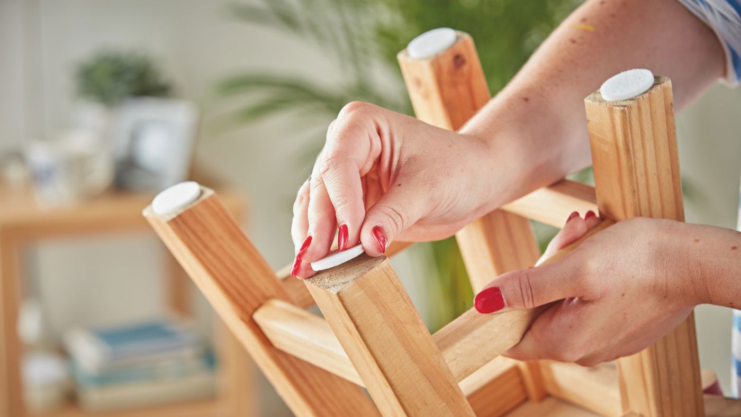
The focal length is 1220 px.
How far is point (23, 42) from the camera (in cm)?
217.1
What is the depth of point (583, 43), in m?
0.91
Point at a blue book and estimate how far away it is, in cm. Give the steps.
Location: (132, 344)
Edge pixels: (66, 348), (200, 340)
Apparent span = sqrt((200 - 66)^2 + (348 - 340)^2) = 134 px
Actual span ≈ 22.0 cm
Depth = focal length * actual span / apparent span = 1220 * 22.0 / 134 = 200.3 cm
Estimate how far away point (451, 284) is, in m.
1.78
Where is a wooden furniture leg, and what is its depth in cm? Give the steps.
Location: (450, 109)
Edge pixels: (424, 35), (539, 399)
Apparent span = sqrt((539 - 424)^2 + (399 - 35)^2) = 382 px
Actual span ≈ 29.7 cm
Depth = focal length * actual span / apparent span = 1220 * 29.7 / 382 = 94.9 cm
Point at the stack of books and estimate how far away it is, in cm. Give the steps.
Location: (139, 365)
Edge pixels: (71, 365), (213, 365)
Apparent span = 213 - 71 = 142 px
Actual span ≈ 23.2 cm
Depth = focal length * actual span / apparent span = 1220 * 23.2 / 142 = 199.3 cm
